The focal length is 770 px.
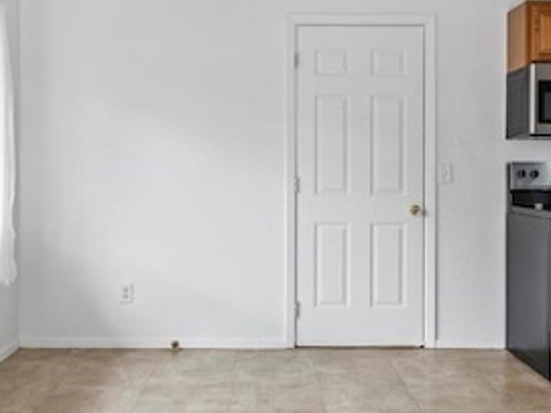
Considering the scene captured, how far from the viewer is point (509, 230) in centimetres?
481

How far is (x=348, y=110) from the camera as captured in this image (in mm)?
4854

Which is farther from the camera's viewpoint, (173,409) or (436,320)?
(436,320)

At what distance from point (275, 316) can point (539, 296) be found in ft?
5.20

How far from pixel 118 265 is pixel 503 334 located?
245cm

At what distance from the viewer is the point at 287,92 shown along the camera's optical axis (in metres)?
4.82

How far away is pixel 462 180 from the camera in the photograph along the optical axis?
15.9 feet

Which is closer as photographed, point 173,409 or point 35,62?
point 173,409

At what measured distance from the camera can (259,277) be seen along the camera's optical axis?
192 inches

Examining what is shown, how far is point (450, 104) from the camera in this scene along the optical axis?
4837 millimetres

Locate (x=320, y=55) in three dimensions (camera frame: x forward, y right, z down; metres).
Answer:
(4.83, 0.28, -0.95)

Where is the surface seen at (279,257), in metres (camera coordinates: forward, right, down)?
(4.88, 0.02, 0.32)

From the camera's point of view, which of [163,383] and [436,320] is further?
[436,320]

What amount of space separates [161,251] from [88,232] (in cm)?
48

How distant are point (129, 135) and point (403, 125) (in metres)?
1.73

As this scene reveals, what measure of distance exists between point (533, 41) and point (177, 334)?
279 cm

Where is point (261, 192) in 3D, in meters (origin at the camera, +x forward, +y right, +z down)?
(4.85, -0.09, -0.09)

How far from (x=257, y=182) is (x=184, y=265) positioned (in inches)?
27.5

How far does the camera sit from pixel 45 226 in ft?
15.9

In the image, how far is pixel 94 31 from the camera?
481 centimetres

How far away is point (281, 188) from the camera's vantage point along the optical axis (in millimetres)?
4852
